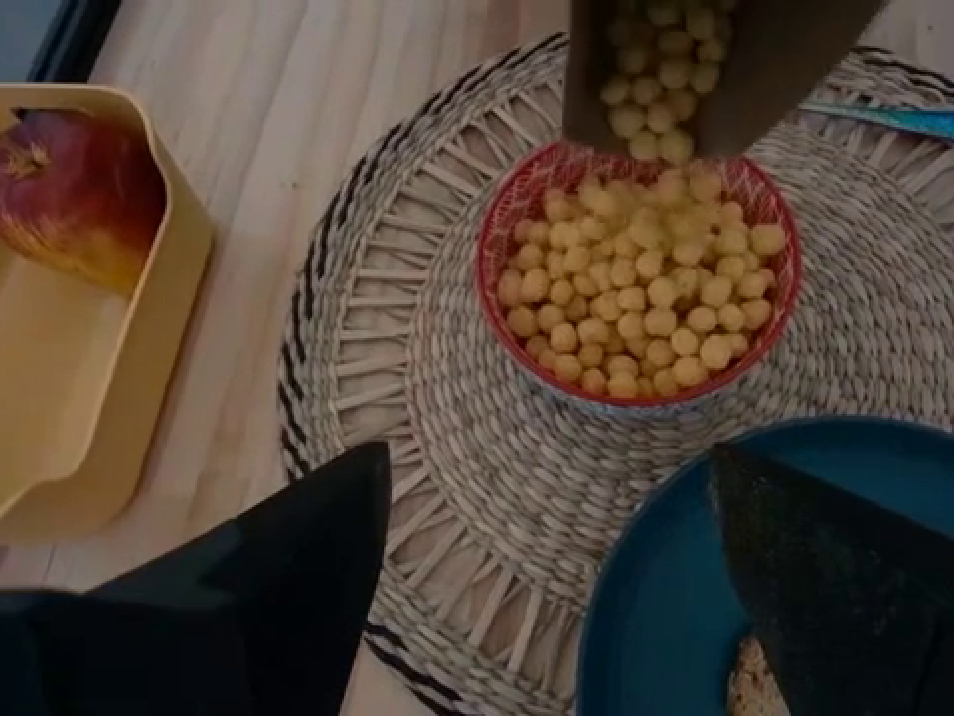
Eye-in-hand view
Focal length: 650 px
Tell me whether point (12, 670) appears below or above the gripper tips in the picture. below
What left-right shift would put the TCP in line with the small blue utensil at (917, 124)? right 187 millimeters
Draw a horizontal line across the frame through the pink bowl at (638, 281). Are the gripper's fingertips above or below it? below
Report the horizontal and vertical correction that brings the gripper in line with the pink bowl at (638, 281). right 39 millimeters and up 3 millimeters
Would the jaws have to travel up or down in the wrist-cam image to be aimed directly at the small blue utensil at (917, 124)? up
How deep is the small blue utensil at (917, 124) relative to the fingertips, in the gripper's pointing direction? 229 millimeters
